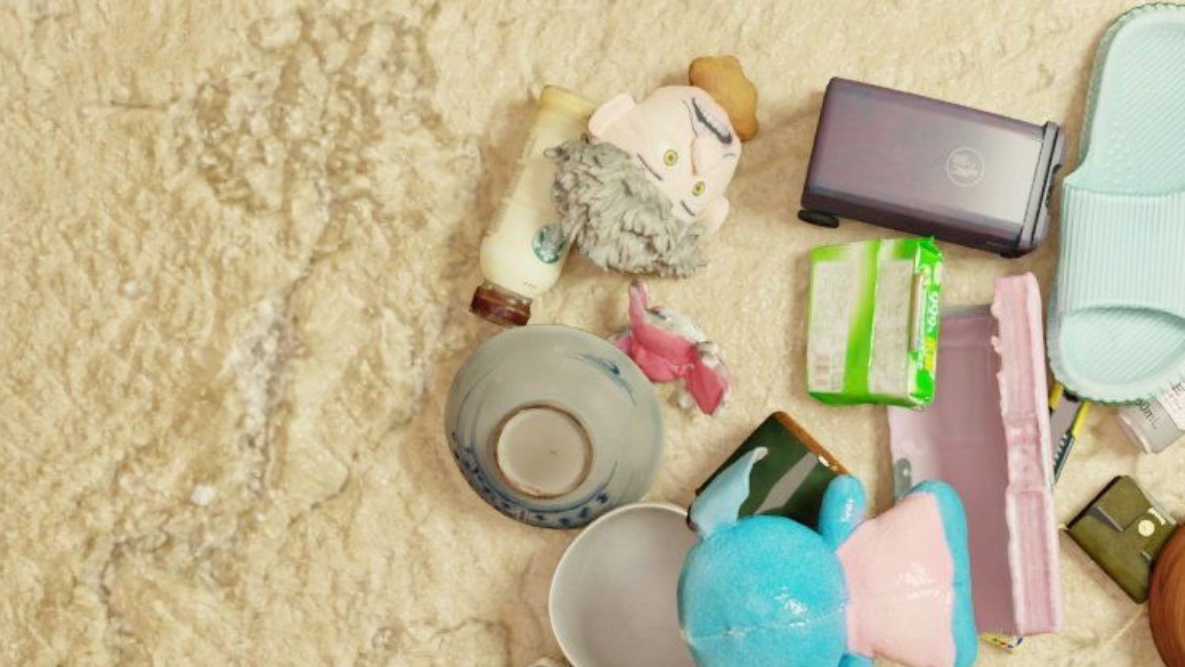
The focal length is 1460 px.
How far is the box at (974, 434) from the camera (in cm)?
96.3
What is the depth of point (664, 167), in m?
0.930
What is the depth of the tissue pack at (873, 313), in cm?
97.3
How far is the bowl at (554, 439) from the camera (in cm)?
97.8
